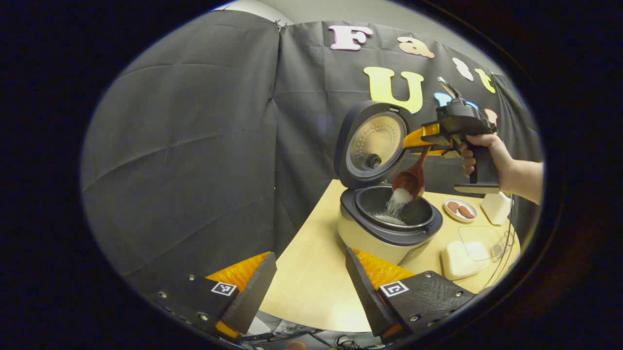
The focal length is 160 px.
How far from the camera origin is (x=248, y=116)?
63.9 centimetres

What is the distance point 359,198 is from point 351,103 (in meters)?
0.607

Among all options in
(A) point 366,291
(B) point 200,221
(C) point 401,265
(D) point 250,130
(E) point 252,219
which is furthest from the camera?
(E) point 252,219

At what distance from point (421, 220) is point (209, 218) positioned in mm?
775

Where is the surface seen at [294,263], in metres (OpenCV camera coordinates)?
(-0.048, 0.253, 0.357)

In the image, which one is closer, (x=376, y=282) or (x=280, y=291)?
(x=376, y=282)

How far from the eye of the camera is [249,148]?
68.9 cm

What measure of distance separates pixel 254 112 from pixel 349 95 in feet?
1.630

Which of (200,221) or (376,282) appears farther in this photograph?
(200,221)

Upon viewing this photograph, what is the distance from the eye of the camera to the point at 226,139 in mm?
574

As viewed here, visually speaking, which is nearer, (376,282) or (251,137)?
(376,282)

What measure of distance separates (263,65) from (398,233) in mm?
1005

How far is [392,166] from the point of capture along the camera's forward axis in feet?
1.468

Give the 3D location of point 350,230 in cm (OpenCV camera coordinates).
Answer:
(9.0, 13.7, 34.4)

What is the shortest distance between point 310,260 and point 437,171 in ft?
2.757

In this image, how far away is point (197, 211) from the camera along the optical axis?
49.8 cm

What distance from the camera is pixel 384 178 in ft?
1.515

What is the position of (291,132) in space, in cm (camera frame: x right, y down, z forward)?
(-11.8, -29.9, 83.0)

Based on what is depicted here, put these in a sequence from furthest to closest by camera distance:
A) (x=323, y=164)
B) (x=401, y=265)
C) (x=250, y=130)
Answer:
(x=323, y=164) → (x=250, y=130) → (x=401, y=265)

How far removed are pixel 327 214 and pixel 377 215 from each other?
0.200 m

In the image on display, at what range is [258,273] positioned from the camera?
92mm

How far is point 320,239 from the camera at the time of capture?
453 millimetres

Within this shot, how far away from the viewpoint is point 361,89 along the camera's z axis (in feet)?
2.174
